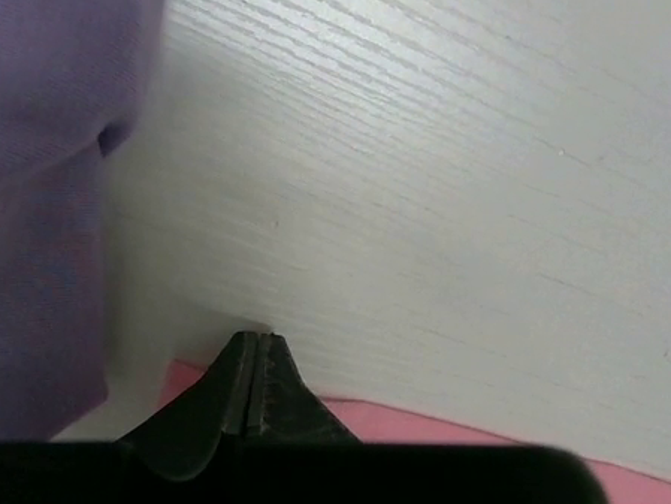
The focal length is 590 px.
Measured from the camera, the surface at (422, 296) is 0.16 meters away.
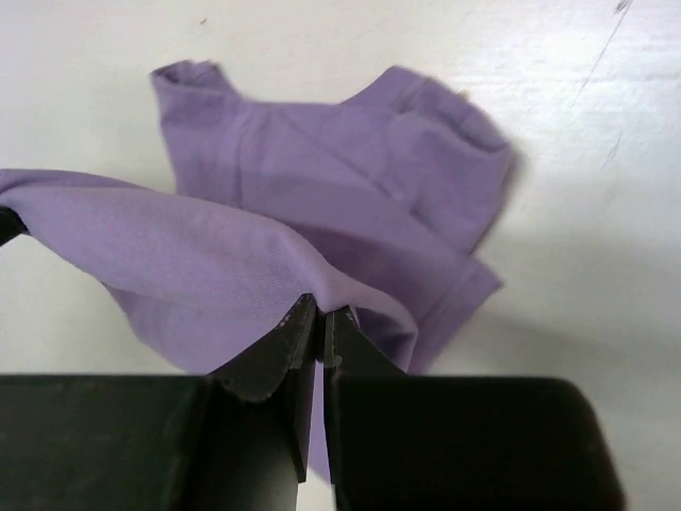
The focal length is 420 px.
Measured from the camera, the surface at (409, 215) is 0.24 meters away.
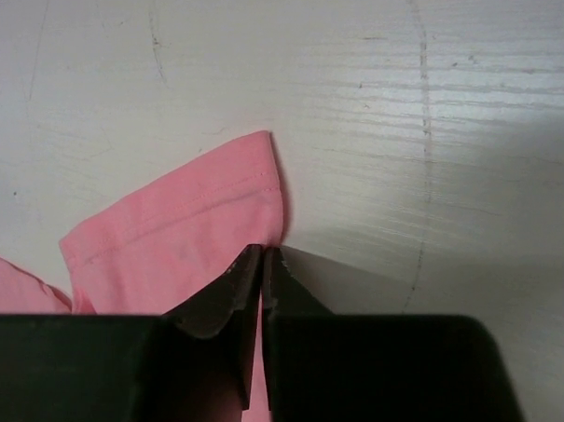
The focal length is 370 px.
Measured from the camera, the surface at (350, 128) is 0.13 meters away.
